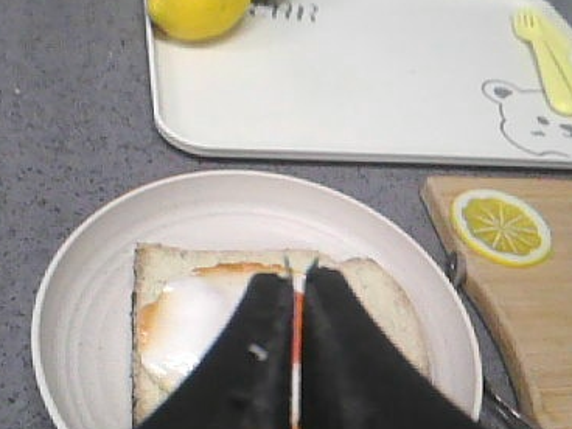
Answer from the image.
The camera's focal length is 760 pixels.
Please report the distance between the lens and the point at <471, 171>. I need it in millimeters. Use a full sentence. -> In this image, the depth of the point at <471, 171> is roughly 509 mm.
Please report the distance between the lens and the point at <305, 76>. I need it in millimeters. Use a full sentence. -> In this image, the depth of the point at <305, 76> is roughly 549 mm.
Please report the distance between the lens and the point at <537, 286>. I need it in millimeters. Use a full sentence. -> In this image, the depth of the point at <537, 286> is roughly 417 mm.
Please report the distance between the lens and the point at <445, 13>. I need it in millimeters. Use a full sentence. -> In this image, the depth of the point at <445, 13> is roughly 670 mm.
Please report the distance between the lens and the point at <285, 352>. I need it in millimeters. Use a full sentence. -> In this image, the depth of the point at <285, 352> is roughly 99 mm.
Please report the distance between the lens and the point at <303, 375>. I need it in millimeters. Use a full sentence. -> In this image, the depth of the point at <303, 375> is roughly 111 mm.
